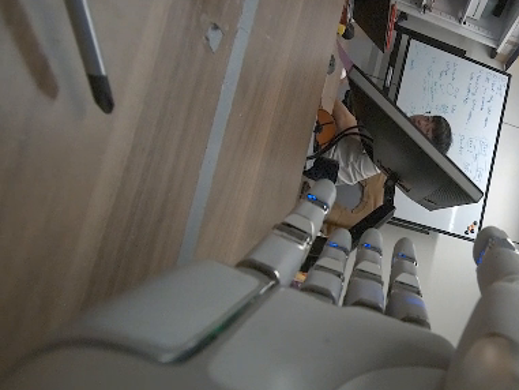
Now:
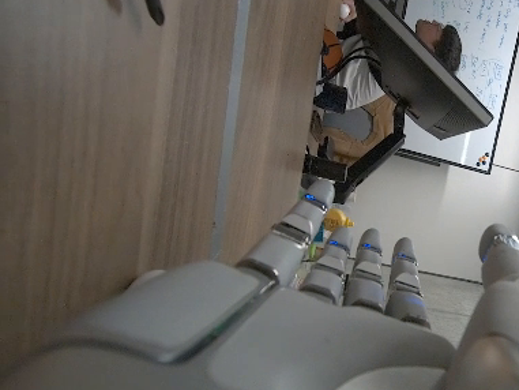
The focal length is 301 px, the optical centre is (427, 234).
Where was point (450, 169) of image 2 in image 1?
[439, 237]
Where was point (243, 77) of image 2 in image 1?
[219, 158]
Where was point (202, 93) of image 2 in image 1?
[163, 178]
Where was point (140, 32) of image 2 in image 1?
[83, 118]
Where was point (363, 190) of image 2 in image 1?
hidden
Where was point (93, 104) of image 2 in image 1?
out of view
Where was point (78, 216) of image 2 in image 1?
out of view
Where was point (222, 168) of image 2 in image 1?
[181, 257]
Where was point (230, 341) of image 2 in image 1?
on the gripper
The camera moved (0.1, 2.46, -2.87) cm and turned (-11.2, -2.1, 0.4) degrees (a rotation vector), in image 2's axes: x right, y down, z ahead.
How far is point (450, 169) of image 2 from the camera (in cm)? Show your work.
Match in image 1: (439, 237)
Lens distortion: small
With the camera's turn undone = (439, 237) rotated by (11.2, 2.1, -0.4) degrees = (450, 177)
Disparity in y = 177 - 169 = 8 px, too small to triangulate
Estimated depth ≈ 224.8 cm
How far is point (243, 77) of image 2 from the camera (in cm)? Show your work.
Match in image 1: (219, 158)
Lens distortion: small, but non-square pixels can throw off triangulation
Estimated depth ≈ 26.3 cm
